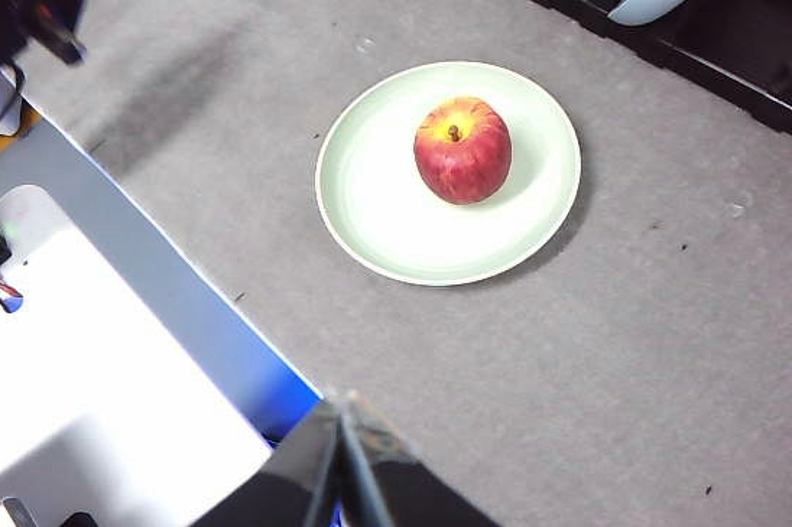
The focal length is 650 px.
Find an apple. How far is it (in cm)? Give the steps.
Location: (463, 147)
Endpoints: (427, 115), (499, 186)
Apparent span = sqrt((499 - 427)**2 + (186 - 115)**2) = 101 px
Actual span ~ 7.3 cm
Depth = focal length * actual span / apparent span = 650 * 7.3 / 101 = 47.0 cm
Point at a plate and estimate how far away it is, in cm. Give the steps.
Location: (408, 234)
Endpoints: (317, 173), (578, 173)
Apparent span = 578 - 317 = 261 px
Actual span ~ 20.1 cm
Depth = focal length * actual span / apparent span = 650 * 20.1 / 261 = 50.1 cm
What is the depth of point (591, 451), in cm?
42.0
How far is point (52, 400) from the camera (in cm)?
50.8
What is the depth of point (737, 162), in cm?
47.6
